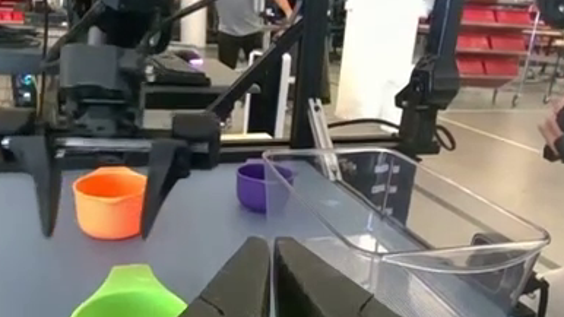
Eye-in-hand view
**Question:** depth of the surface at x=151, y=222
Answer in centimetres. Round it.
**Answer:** 36 cm.

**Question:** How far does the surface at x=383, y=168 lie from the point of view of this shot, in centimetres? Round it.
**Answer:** 57 cm.

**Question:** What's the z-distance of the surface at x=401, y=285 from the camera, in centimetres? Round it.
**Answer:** 34 cm.

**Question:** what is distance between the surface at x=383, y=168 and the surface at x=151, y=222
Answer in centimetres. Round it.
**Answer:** 30 cm.

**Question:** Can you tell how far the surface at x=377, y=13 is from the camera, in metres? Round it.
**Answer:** 3.51 m.

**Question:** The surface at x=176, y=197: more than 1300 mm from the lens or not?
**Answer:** No.

